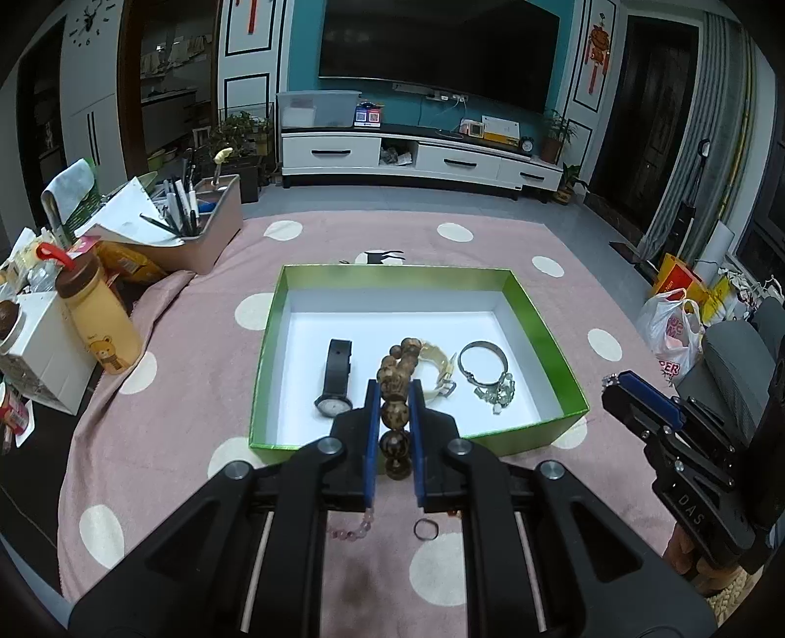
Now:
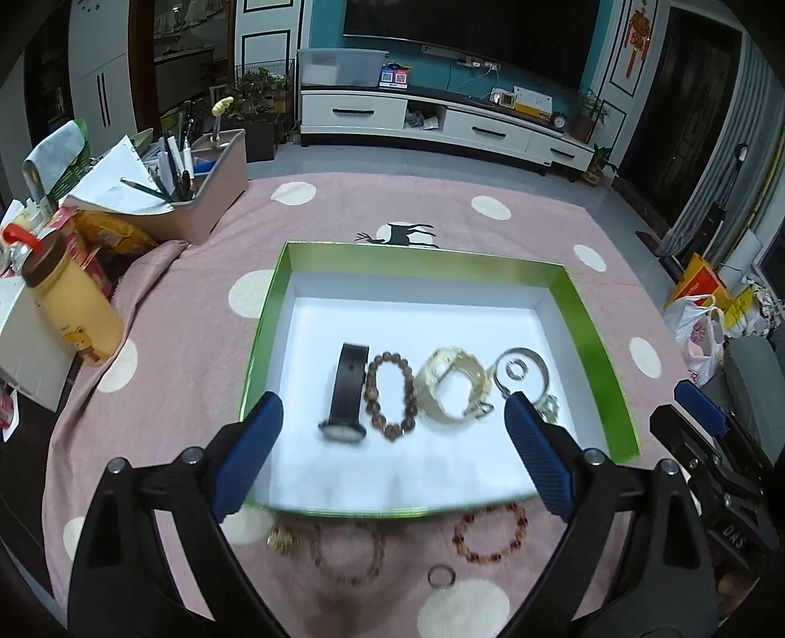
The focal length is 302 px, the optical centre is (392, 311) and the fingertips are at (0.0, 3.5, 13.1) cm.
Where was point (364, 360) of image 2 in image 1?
[348, 352]
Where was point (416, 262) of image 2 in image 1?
[388, 277]
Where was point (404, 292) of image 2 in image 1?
[380, 302]
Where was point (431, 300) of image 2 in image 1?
[402, 308]
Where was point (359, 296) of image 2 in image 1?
[344, 307]
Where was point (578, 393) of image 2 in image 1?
[534, 375]
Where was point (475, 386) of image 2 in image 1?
[440, 371]
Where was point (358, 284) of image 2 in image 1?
[342, 298]
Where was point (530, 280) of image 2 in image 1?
[484, 286]
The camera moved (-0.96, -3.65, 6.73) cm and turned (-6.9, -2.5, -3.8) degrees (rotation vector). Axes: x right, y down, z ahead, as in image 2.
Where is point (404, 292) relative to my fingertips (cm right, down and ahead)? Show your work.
In image 1: (380, 302)
Lens distortion: small
Without the rotation = (380, 302) rotated by (6.9, 2.5, 3.8) degrees = (395, 265)
Disparity in y = 265 - 292 = -27 px
Pixels from centre = 265 - 311 = -46 px
Depth = (focal length × move down - pixels from centre × move ahead) / disparity = (302 × (-3.65) - (-46) × 6.73) / (-27) = (-1102.3 - (-309.58)) / (-27) = -792.72 / (-27) = 29.4 cm
Right of the camera = (x - centre x) × depth / focal length = (404 - 392) × 29.4 / 302 = 1.2 cm
Down from the camera = (y - centre y) × depth / focal length = (292 - 311) × 29.4 / 302 = -1.8 cm
From the fingertips = (right, down, depth) - fingertips = (1.2, -1.8, 29.4) - (0.0, 3.5, 13.1) = (1.2, -5.3, 16.3) cm
Would closing now pinch that exact spot? no
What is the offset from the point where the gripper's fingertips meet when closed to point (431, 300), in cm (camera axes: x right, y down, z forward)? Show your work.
In image 1: (402, 308)
Lens distortion: small
Without the rotation = (402, 308) rotated by (6.9, 2.5, 3.8) degrees = (417, 272)
Disparity in y = 272 - 300 = -28 px
Pixels from centre = 272 - 311 = -39 px
Depth = (focal length × move down - pixels from centre × move ahead) / disparity = (302 × (-3.65) - (-39) × 6.73) / (-28) = (-1102.3 - (-262.47)) / (-28) = -839.83 / (-28) = 30.0 cm
Right of the camera = (x - centre x) × depth / focal length = (431 - 392) × 30.0 / 302 = 3.9 cm
Down from the camera = (y - centre y) × depth / focal length = (300 - 311) × 30.0 / 302 = -1.1 cm
From the fingertips = (right, down, depth) - fingertips = (3.9, -1.1, 30.0) - (0.0, 3.5, 13.1) = (3.9, -4.6, 16.9) cm
Would closing now pinch that exact spot? no
